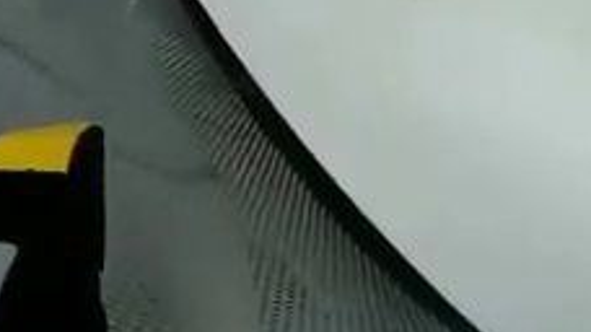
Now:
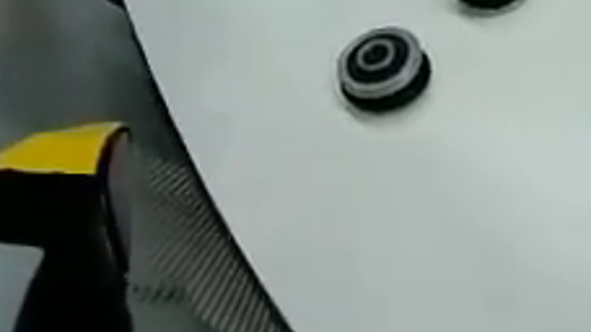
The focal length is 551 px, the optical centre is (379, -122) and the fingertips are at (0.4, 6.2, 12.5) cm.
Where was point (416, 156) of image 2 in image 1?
[449, 18]
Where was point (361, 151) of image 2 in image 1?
[398, 9]
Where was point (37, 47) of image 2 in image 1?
out of view
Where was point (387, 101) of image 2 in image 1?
out of view
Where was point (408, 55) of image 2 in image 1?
out of view
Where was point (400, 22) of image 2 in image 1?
out of view
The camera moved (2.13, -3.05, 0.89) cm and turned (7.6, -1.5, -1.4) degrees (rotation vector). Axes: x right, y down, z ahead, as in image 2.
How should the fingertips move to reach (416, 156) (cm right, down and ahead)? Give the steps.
Match in image 1: (449, 18)
Lens distortion: too large to triangulate
Depth by eye ≈ 21.4 cm
Right of the camera ≈ 1.6 cm
Down from the camera ≈ 11.9 cm
From the fingertips = (right, down, depth) - fingertips = (1.6, 11.9, 21.4) - (0.4, 6.2, 12.5) = (1.2, 5.7, 8.9) cm
Is that point where the fingertips would close? no
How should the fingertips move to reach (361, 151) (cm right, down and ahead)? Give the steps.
Match in image 1: (398, 9)
Lens distortion: too large to triangulate
Depth by eye ≈ 22.5 cm
Right of the camera ≈ -0.8 cm
Down from the camera ≈ 12.2 cm
From the fingertips = (right, down, depth) - fingertips = (-0.8, 12.2, 22.5) - (0.4, 6.2, 12.5) = (-1.2, 6.0, 10.0) cm
Is that point where the fingertips would close? no
